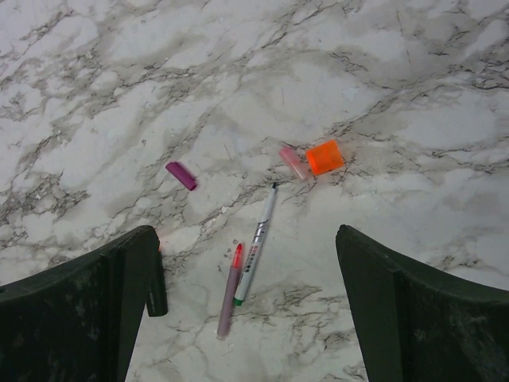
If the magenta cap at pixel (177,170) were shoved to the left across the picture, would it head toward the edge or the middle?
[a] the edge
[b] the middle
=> [a]
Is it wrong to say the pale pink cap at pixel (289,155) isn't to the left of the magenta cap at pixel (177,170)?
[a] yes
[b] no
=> [b]
